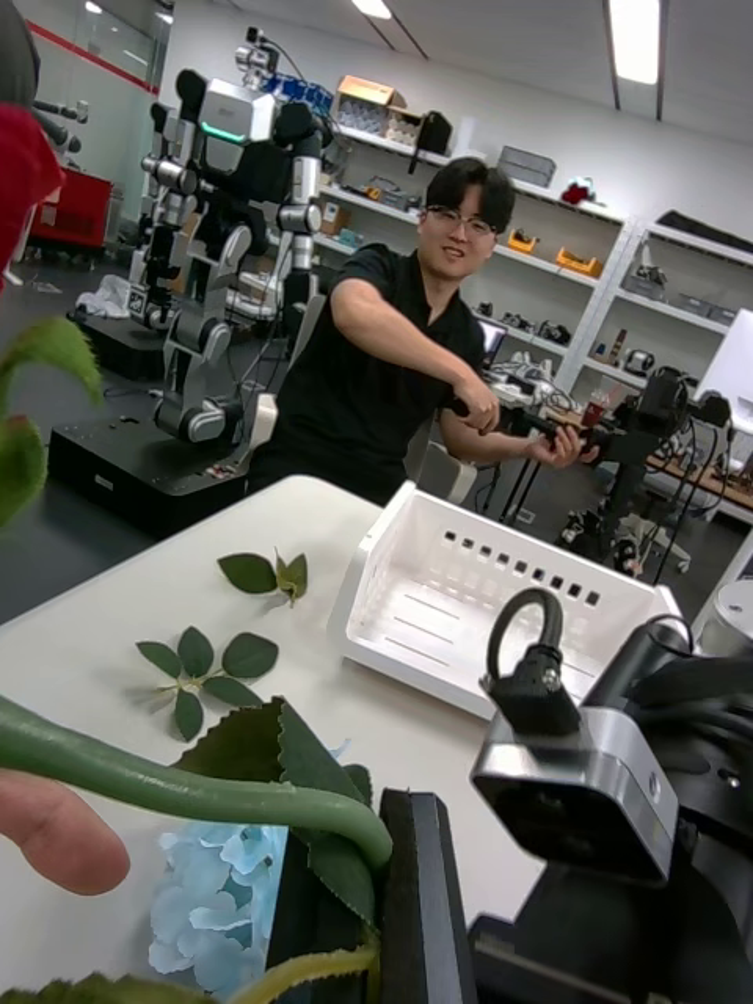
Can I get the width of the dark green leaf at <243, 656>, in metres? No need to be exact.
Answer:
Approximately 0.05 metres.
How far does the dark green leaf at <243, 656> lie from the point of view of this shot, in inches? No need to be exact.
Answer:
Looks like 22 inches.
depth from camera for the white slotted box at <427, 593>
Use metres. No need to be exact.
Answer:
0.79 metres.
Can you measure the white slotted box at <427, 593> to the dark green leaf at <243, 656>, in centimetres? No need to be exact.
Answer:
~29 centimetres
